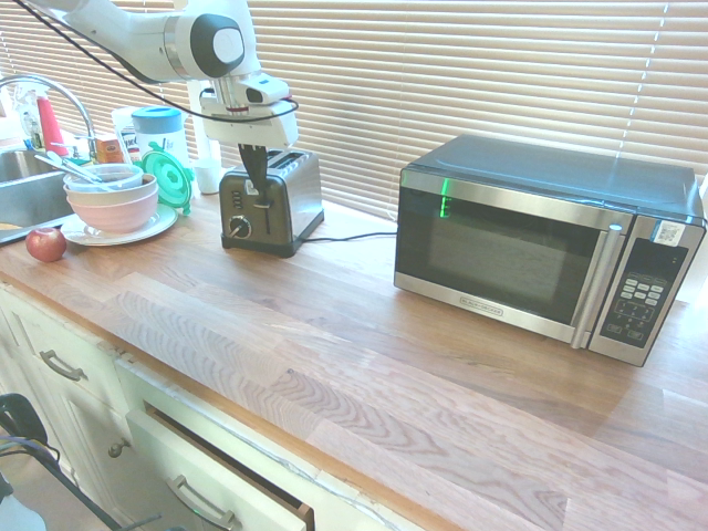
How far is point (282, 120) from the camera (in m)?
0.74
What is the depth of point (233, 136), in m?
0.81
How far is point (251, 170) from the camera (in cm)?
84.9
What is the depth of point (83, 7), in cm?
47.3
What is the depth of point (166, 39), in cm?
61.6
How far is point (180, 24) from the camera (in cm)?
60.6
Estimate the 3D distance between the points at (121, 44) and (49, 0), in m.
0.19
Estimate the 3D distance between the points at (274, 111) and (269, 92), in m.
0.03
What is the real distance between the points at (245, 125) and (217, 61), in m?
0.16
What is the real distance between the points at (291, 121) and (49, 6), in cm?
36.5
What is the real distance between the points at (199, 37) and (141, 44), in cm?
10.0
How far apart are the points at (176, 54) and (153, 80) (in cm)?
9.5
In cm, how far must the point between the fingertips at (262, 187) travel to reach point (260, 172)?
4.2
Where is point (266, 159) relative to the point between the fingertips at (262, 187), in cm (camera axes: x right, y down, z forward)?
1.4, -4.6, -3.8
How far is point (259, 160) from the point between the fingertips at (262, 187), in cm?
6.4
